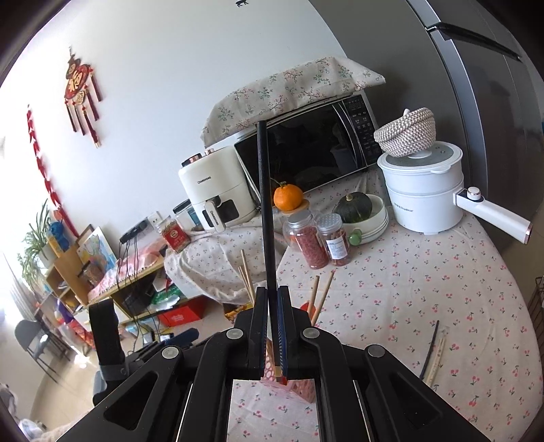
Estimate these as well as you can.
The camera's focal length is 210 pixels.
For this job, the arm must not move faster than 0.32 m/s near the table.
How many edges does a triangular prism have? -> A triangular prism has nine edges.
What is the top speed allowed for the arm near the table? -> The arm may move at no more than 0.32 m/s near the table.
Checking: how far is the point at (290, 276) from the squash @ (357, 207), in m? Leave out the unit. -> 0.248
Depth order question: does the holder @ (299, 388) come after the point at (215, 118) going away from the camera? -> No
At what distance from the camera does the squash @ (357, 207) appear, in m? Leave out the unit. -> 0.493
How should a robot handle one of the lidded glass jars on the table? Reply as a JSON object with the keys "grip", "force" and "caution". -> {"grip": "around the sides of the jar body", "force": "gentle but firm", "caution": "keep it upright and do not lift it by the lid"}
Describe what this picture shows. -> A black gripper reaches over a table with a patterned cloth, where a microwave, white appliances, jars and a holder of sticks are set out in a room.
Q: distance between the point at (300, 186) and the holder @ (299, 388), in m? Leave out the unit. -> 0.561
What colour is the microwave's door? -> The microwave's door is black.
